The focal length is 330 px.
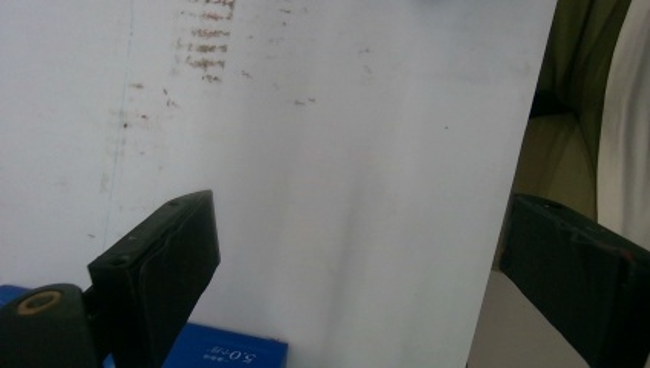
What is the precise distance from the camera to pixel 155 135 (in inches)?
9.98

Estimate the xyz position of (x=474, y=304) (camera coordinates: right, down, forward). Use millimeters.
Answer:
(111, 89, 247)

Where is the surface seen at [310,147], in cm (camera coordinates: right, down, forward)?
(-1.1, -2.7, 24.5)

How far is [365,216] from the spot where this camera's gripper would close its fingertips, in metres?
0.136

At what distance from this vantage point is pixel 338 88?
240mm

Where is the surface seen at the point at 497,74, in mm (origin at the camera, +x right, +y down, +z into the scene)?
(120, -77, 231)

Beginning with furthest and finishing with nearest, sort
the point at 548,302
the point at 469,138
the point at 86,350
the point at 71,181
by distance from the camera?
1. the point at 71,181
2. the point at 469,138
3. the point at 548,302
4. the point at 86,350

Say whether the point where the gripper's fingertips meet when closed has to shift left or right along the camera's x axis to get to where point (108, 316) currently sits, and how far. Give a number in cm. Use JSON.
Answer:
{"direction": "left", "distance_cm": 5.0}

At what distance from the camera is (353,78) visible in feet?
0.783

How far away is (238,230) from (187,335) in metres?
0.088

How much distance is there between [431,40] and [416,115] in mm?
53

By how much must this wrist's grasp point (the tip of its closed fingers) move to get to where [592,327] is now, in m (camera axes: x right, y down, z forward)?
(0.041, 0.020, -0.051)

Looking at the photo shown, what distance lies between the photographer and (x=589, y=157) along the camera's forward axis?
30.7cm

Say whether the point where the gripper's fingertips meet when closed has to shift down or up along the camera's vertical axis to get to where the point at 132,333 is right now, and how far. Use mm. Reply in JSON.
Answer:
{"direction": "down", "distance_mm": 21}

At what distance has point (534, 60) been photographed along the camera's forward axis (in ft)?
0.751

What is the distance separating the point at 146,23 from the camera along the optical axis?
0.247m

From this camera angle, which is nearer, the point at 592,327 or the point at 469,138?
the point at 592,327

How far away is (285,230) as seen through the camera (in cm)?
25.2

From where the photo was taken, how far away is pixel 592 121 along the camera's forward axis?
311mm

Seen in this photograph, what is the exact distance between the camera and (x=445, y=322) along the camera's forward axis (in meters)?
0.249

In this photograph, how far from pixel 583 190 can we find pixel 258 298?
0.304m

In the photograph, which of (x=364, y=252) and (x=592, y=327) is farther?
(x=364, y=252)

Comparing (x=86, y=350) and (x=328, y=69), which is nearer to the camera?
(x=86, y=350)

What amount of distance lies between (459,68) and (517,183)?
162 mm

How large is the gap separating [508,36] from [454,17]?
0.128 feet

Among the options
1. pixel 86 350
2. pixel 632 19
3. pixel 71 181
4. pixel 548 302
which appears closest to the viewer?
pixel 86 350

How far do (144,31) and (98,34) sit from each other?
3.7cm
